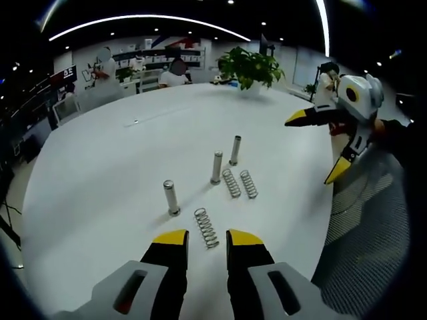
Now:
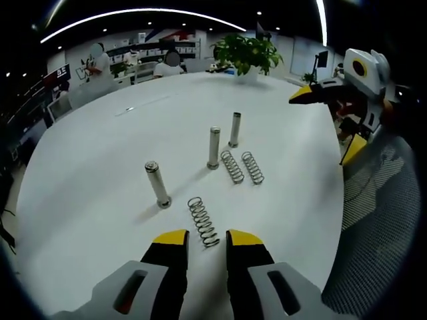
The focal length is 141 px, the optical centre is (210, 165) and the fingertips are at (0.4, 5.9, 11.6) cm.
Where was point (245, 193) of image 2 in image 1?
[241, 205]
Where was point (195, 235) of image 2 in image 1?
[200, 238]
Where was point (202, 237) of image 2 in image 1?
[205, 239]
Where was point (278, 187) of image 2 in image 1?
[270, 201]
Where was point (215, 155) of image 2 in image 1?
[218, 172]
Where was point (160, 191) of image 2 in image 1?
[172, 202]
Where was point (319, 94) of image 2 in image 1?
[313, 117]
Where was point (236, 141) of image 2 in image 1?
[236, 160]
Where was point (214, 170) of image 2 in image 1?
[216, 185]
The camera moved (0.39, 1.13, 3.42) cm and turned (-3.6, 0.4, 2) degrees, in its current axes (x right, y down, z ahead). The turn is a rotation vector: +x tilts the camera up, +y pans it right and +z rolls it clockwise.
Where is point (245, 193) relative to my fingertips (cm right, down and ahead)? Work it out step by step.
In image 1: (241, 205)
Lens distortion: small
Corrected for the turn = (241, 205) rotated by (3.6, -0.4, -2) degrees = (241, 194)
Parallax in x = 241 - 245 = -4 px, too small to triangulate
Estimated depth ~ 16.7 cm
Right of the camera = (x - centre x) * depth / focal length = (245 - 210) * 16.7 / 141 = 4.1 cm
Down from the camera = (y - centre y) * depth / focal length = (193 - 165) * 16.7 / 141 = 3.3 cm
From the fingertips = (right, down, depth) - fingertips = (4.1, 3.3, 16.7) - (0.4, 5.9, 11.6) = (3.7, -2.6, 5.1) cm
If I closed now, would that point be between the fingertips? no
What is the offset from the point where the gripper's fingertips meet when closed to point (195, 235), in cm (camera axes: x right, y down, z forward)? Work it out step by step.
In image 1: (200, 238)
Lens distortion: small
Corrected for the turn = (200, 238) rotated by (3.6, -0.4, -2) degrees = (202, 227)
Parallax in y = 227 - 235 = -8 px, too small to triangulate
Estimated depth ~ 12.6 cm
Right of the camera ~ -1.5 cm
Down from the camera ~ 6.9 cm
From the fingertips = (right, down, depth) - fingertips = (-1.5, 6.9, 12.6) - (0.4, 5.9, 11.6) = (-1.9, 1.0, 1.0) cm
If I closed now, would that point be between the fingertips? maybe
